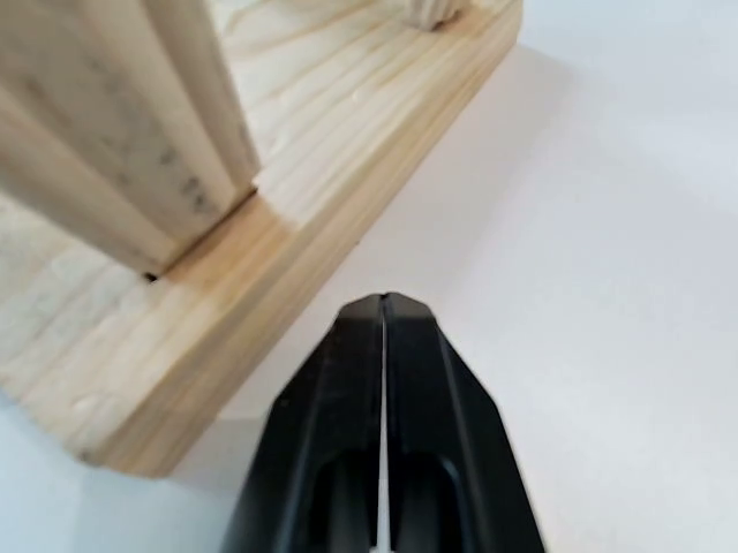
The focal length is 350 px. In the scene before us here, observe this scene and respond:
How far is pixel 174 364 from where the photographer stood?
0.073 m

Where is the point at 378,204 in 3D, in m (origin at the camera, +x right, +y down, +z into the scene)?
(0.001, -0.033, 0.130)

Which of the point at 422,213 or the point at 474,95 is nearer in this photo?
the point at 422,213

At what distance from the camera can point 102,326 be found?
75mm

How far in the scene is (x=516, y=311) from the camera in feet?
0.391

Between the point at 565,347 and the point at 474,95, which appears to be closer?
the point at 565,347

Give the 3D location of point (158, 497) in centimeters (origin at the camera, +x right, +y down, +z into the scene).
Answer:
(-5.2, 5.0, 8.5)

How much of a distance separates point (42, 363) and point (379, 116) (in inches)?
4.43

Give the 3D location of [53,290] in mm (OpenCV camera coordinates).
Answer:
(-73, 0, 79)

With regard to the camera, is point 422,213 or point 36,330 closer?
point 36,330

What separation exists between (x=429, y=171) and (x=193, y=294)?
0.356ft

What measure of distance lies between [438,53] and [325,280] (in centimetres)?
10.3

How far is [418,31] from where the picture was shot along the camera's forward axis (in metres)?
0.147

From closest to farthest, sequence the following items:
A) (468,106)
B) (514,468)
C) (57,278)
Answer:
1. (514,468)
2. (57,278)
3. (468,106)

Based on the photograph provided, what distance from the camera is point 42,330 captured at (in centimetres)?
7.5

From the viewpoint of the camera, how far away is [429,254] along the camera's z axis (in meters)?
0.127

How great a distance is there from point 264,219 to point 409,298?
0.043 meters

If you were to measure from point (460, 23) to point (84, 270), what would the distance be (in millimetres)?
169

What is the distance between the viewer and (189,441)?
9.2cm

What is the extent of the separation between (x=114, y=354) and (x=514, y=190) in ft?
0.475

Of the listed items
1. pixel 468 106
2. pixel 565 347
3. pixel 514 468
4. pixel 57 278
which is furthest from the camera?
pixel 468 106

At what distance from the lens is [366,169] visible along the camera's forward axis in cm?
11.0

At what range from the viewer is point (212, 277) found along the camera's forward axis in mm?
82
